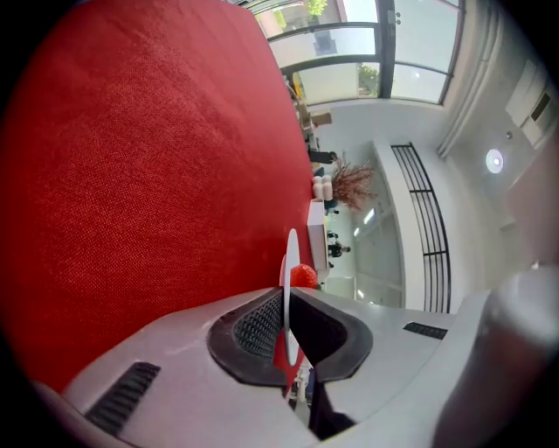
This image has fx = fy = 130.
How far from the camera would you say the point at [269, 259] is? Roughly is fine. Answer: Along the camera's viewing axis, the point at [269, 259] is 15 centimetres out.
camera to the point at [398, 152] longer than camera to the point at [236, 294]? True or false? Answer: true
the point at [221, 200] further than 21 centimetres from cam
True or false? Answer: false
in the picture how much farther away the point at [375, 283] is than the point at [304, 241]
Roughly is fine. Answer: The difference in camera distance, the point at [375, 283] minus the point at [304, 241], is 332 centimetres.
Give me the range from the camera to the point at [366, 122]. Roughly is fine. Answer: The point at [366, 122] has a depth from the camera of 245 centimetres.
